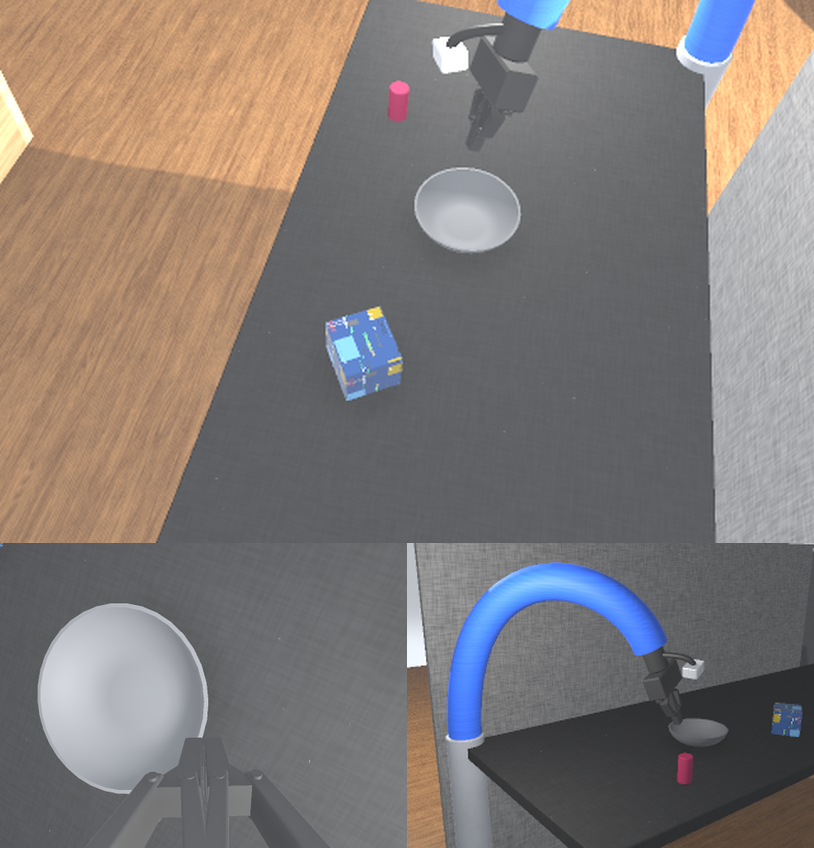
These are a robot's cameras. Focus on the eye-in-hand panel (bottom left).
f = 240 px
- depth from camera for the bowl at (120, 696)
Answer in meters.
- 0.214m
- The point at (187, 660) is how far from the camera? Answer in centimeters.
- 18.1cm
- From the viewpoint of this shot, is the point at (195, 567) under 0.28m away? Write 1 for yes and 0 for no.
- 1
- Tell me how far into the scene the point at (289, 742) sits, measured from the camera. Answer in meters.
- 0.187m
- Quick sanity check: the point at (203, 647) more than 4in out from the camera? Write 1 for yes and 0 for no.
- 1
